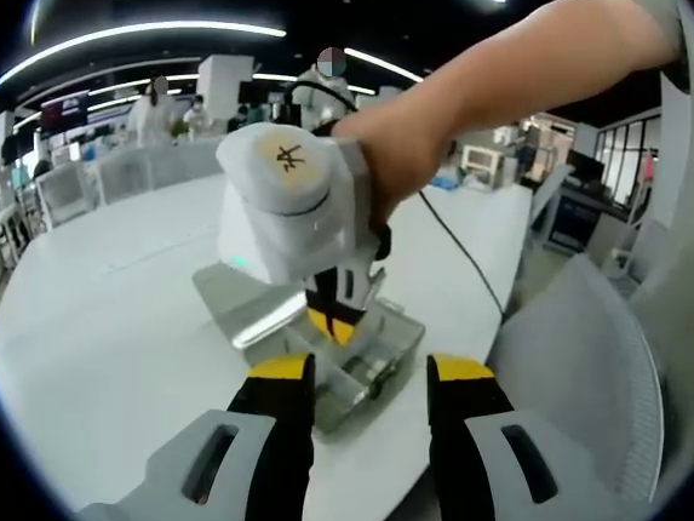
### Is the camera closer to the surface at <334, 339> than to the surface at <290, 263>?
no

### Quick one: depth of the surface at <380, 338>?
30.9 centimetres

### Camera-wise, the surface at <268, 189> or the surface at <489, 170>, which is closer?
the surface at <268, 189>

### What is the true 3D distance from the surface at <334, 339> to the surface at <380, 338>?
9.7 centimetres

### Along the viewing direction, how far away is the surface at <222, 46>?
301.1 centimetres

